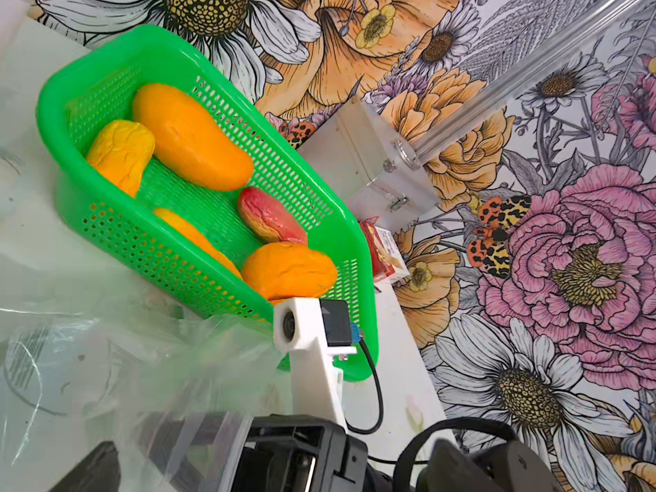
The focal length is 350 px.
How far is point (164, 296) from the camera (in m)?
0.343
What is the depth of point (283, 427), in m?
0.180
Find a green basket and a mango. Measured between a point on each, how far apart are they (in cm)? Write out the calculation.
Green basket: at (88, 92), depth ≈ 28.2 cm
Mango: at (263, 211), depth ≈ 46.0 cm
Difference across the image ≈ 14.7 cm
Depth difference = 46.0 - 28.2 = 17.8 cm
Total distance = sqrt(difference across the image^2 + depth difference^2) = sqrt(14.7^2 + 17.8^2) = 23.1 cm
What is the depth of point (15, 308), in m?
0.254
